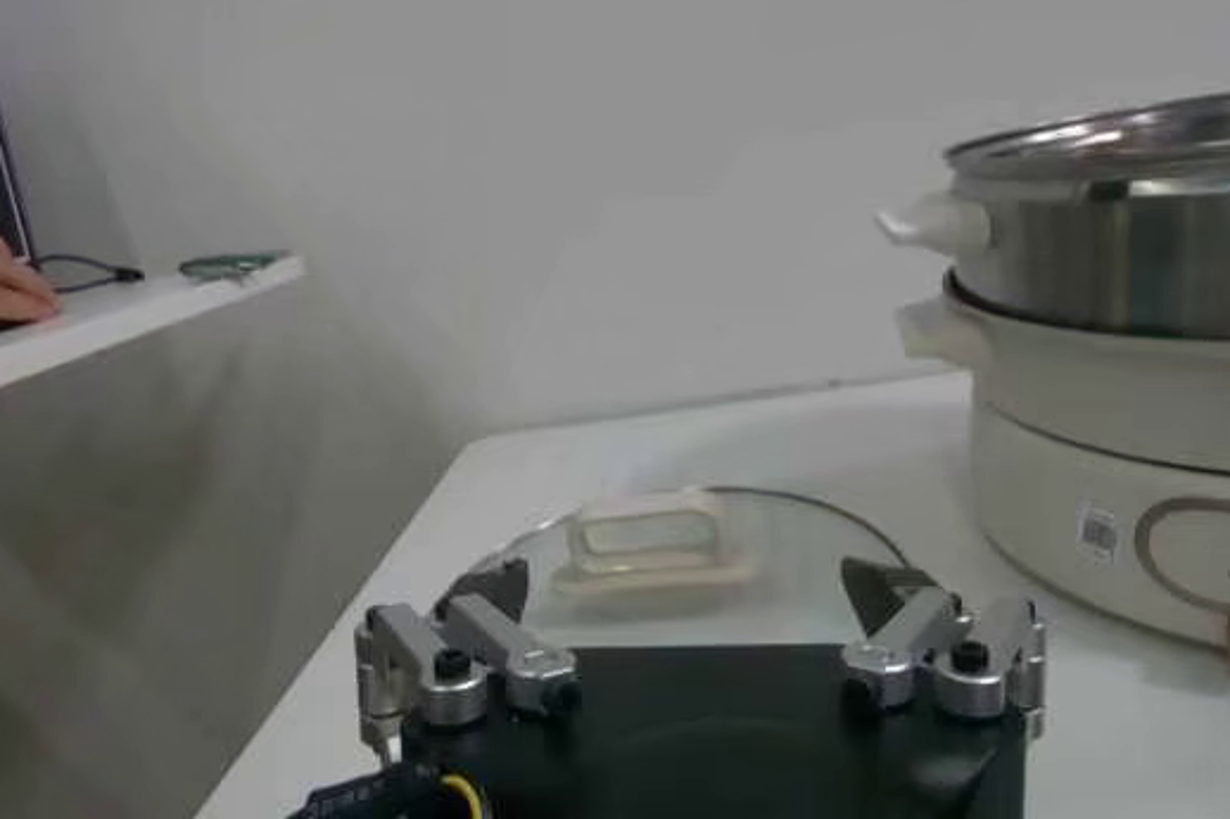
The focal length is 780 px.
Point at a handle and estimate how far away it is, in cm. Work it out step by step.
Location: (941, 226)
Edges: (879, 224), (988, 224)
Apparent size = 988 − 879 = 109 px
Physical size ≈ 5.1 cm
Distance = focal length × physical size / apparent size = 780 × 5.1 / 109 = 36.5 cm
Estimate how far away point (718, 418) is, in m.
0.721
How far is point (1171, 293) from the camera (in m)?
0.297
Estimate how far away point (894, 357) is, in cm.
73.4
